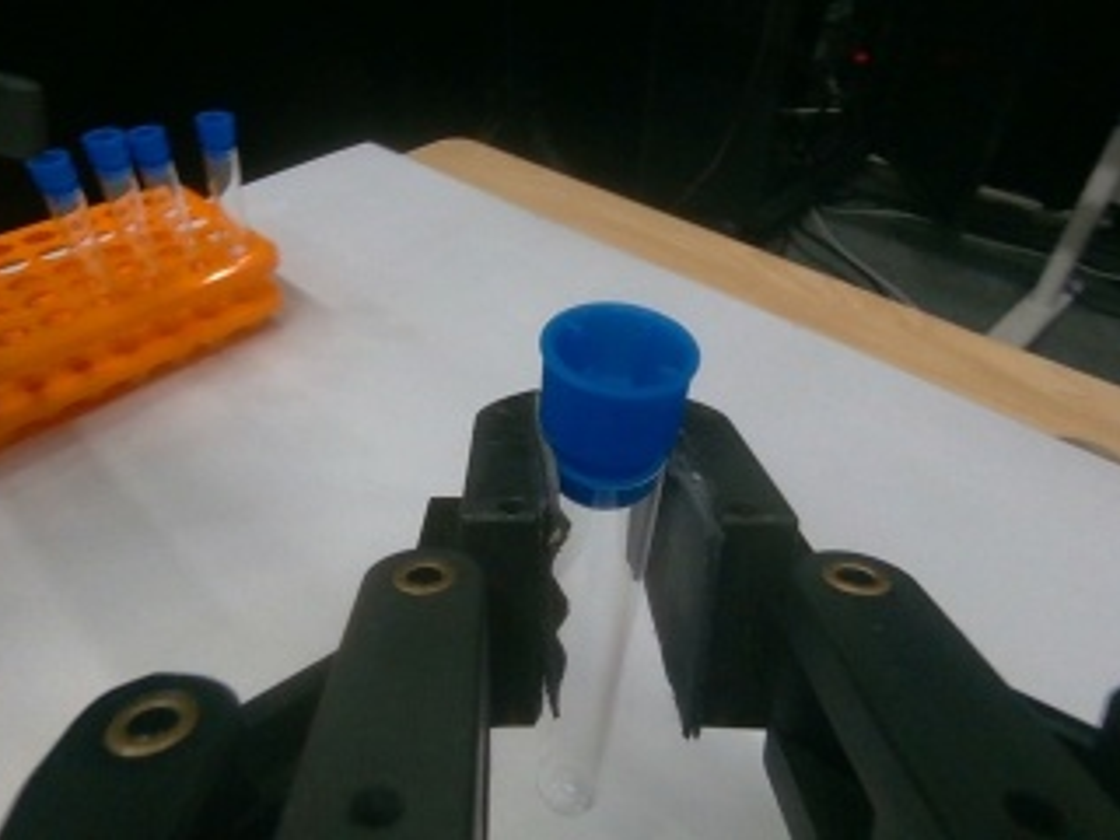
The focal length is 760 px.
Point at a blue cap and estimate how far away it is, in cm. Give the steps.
Location: (621, 358)
Endpoints: (619, 306), (619, 505)
Apparent size = 505 - 306 = 199 px
Actual size ≈ 2.0 cm
Distance = focal length · actual size / apparent size = 760 · 2.0 / 199 = 7.6 cm
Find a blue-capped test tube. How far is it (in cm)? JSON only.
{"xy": [148, 134], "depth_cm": 34.4}
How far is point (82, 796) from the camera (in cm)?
4.6
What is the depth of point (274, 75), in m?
1.24
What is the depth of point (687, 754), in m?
0.24
